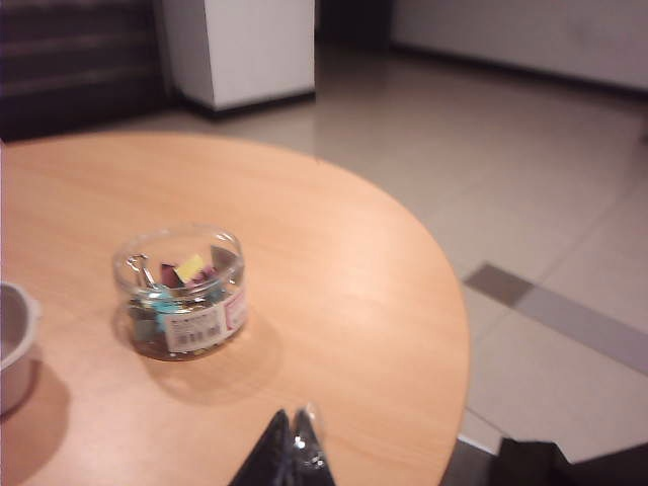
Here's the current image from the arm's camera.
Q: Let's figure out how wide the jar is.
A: ~90 millimeters
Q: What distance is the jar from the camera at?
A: ~337 millimeters
